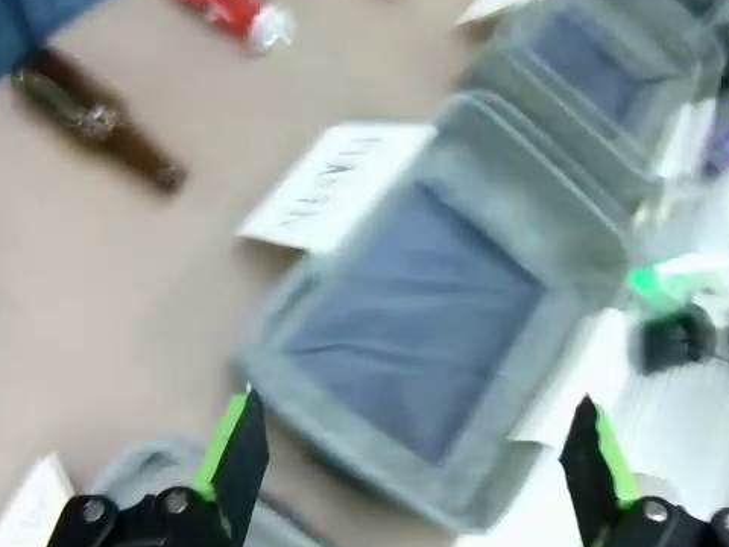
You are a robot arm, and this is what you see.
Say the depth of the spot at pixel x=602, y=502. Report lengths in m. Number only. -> 0.102
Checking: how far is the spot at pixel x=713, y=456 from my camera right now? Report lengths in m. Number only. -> 0.686
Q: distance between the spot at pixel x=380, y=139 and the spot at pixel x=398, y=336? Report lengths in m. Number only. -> 0.160
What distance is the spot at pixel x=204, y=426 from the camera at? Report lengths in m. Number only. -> 0.396
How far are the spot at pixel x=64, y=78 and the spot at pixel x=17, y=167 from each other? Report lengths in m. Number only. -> 0.088
